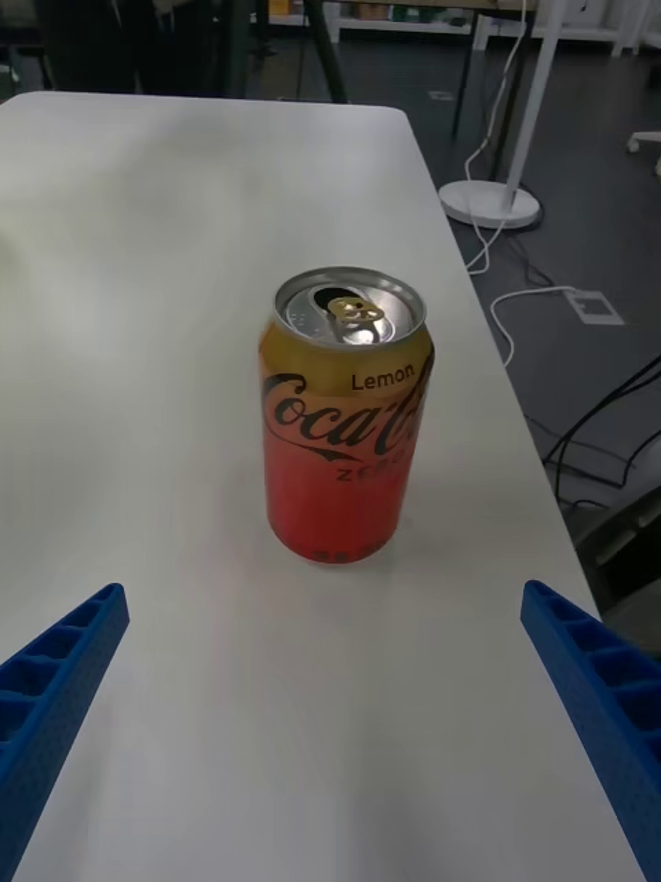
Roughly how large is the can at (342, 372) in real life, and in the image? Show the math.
True span ≈ 13.0 cm
Opposite edges: (303, 556), (364, 269)
Span in the image = sqrt((364 - 303)^2 + (556 - 269)^2) = 293 px
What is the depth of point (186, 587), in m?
0.24
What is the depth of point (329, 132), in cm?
75.2
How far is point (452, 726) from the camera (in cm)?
20.4
